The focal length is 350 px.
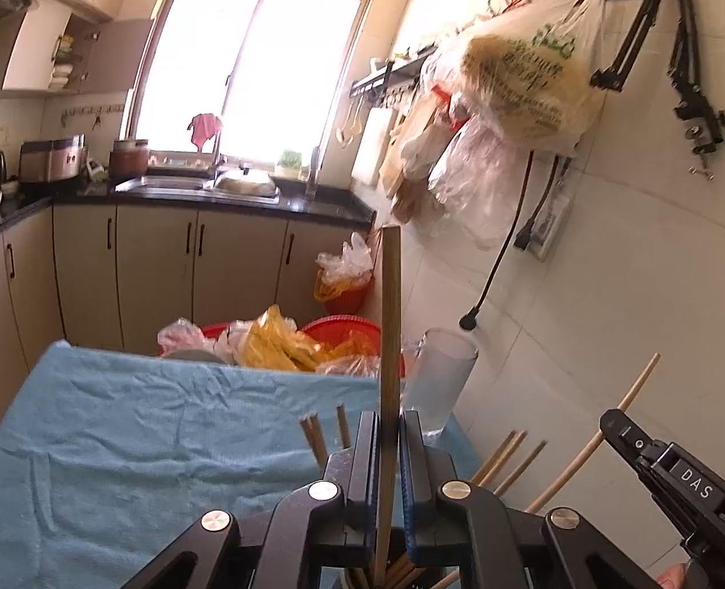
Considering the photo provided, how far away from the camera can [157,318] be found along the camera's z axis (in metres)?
1.36

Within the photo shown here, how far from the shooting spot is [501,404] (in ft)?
1.95

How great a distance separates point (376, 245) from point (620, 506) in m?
1.16

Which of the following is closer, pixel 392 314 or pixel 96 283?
pixel 392 314

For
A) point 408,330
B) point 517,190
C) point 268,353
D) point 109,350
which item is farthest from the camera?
point 109,350

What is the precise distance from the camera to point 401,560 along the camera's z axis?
217mm

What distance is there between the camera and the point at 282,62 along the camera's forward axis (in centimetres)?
157.6

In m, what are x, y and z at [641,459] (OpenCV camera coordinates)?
(0.158, 0.090, 0.134)

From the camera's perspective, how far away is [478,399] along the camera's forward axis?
0.66 m

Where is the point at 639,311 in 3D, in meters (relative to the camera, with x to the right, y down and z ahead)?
(0.365, 0.012, 0.356)

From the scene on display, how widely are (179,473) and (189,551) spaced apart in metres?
0.36

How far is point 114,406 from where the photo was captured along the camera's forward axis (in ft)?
1.21

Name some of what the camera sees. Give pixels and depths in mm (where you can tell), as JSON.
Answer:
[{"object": "chopstick", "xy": [391, 316], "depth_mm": 111}, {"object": "tabletop", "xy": [108, 436], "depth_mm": 325}, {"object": "window", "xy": [256, 66]}]

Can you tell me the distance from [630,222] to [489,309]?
34.3cm

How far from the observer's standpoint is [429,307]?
0.90 m

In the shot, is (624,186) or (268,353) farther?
(268,353)

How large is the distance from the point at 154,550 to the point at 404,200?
100.5 cm

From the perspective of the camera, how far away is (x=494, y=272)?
2.124 ft
